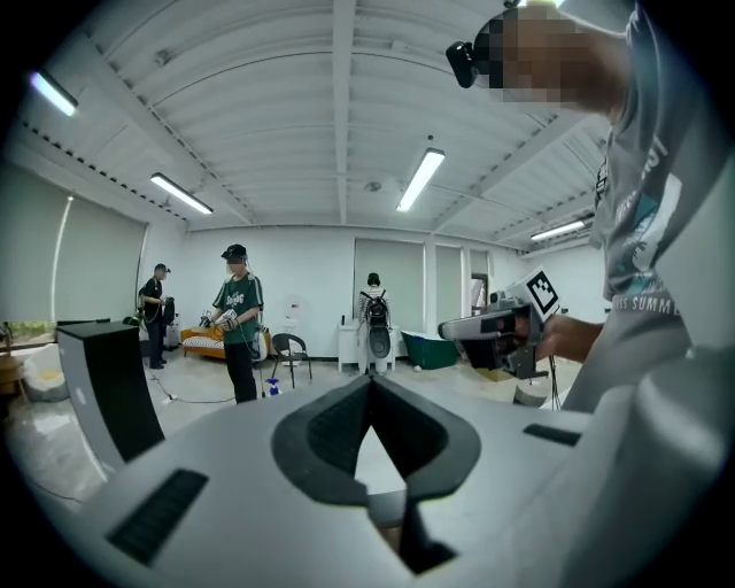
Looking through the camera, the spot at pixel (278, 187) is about two hundred sixteen centimetres away.
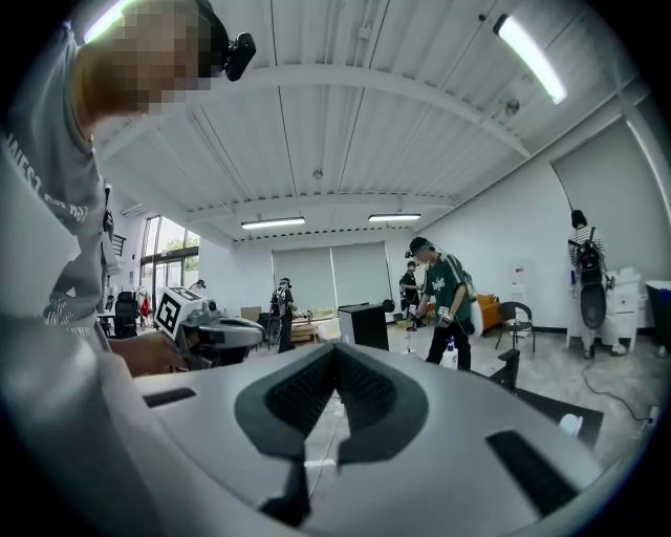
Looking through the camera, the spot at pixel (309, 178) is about two hundred eleven centimetres away.
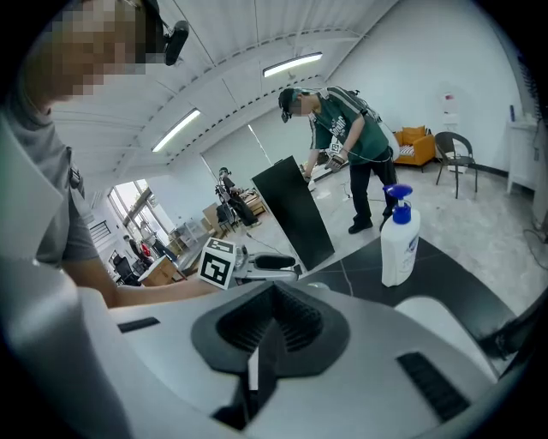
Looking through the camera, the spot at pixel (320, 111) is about seventy-nine centimetres away.
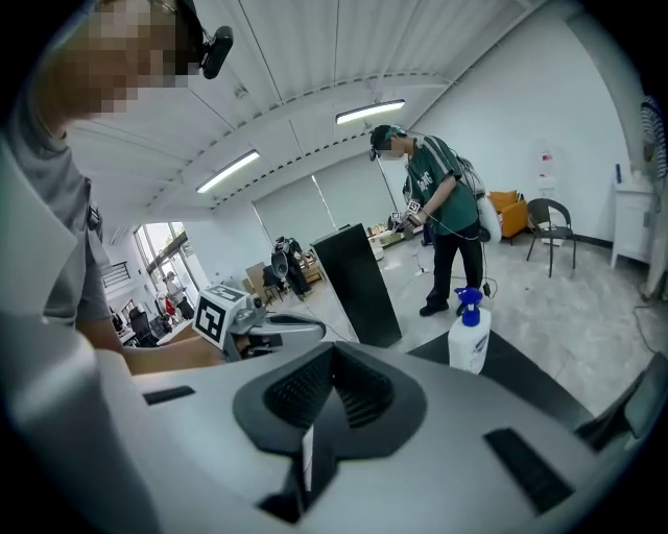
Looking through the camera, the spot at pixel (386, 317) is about one hundred fourteen centimetres away.
